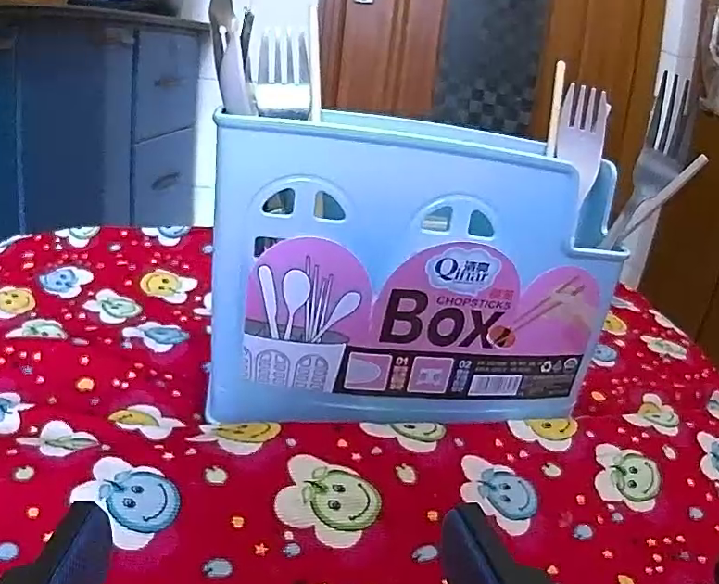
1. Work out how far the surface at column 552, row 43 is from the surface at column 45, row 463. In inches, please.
56.9
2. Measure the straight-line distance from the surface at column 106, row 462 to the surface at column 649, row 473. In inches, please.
9.7
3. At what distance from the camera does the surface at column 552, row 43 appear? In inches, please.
51.0
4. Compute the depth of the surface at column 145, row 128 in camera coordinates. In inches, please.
43.4
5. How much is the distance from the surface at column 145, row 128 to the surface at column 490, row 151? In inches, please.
41.6
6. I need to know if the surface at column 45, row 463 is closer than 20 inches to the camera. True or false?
True
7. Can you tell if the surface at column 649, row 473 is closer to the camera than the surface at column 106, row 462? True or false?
False
